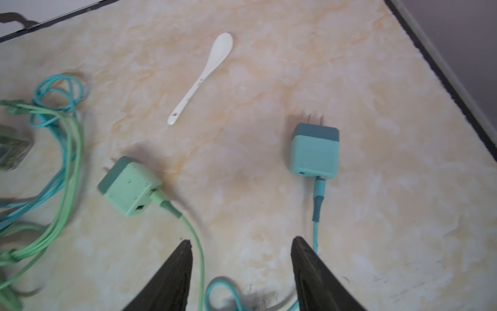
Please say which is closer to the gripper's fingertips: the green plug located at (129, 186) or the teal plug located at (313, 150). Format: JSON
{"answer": "teal plug"}

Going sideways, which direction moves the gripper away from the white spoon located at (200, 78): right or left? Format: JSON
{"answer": "right"}

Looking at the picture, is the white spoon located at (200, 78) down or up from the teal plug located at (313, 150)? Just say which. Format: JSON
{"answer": "up"}

